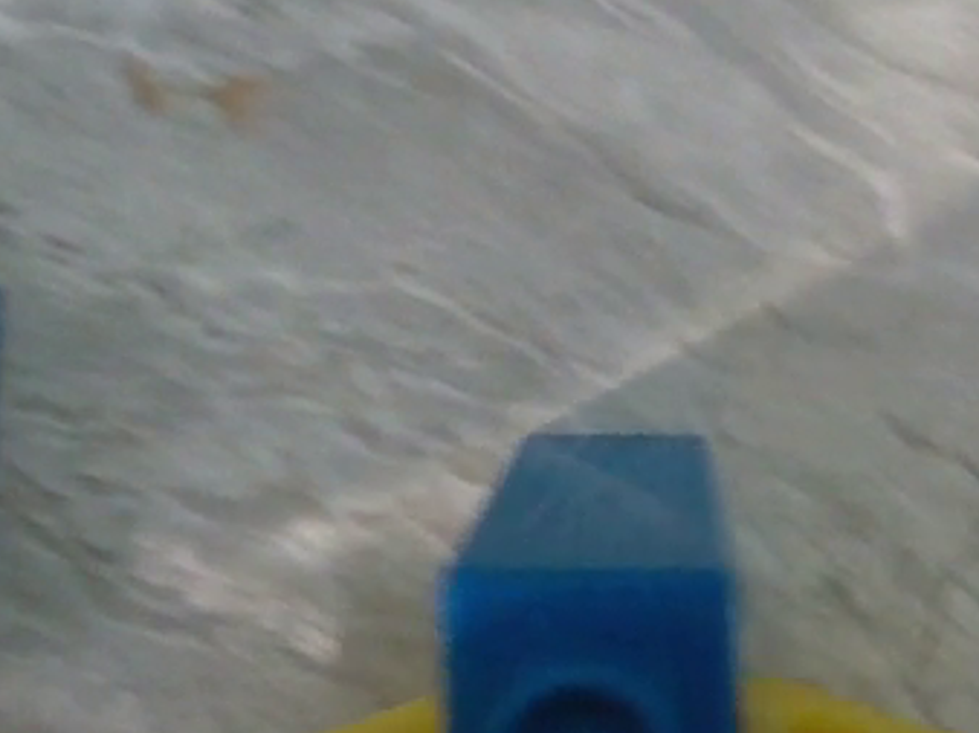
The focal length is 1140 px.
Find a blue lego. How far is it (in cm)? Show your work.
Location: (586, 595)
Edges: (447, 718), (734, 718)
Apparent span = 734 - 447 = 287 px
True span ~ 1.5 cm
Depth = focal length * true span / apparent span = 1140 * 1.5 / 287 = 6.0 cm
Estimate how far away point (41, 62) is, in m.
0.096
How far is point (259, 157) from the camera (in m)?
0.096
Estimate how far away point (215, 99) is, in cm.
9.5
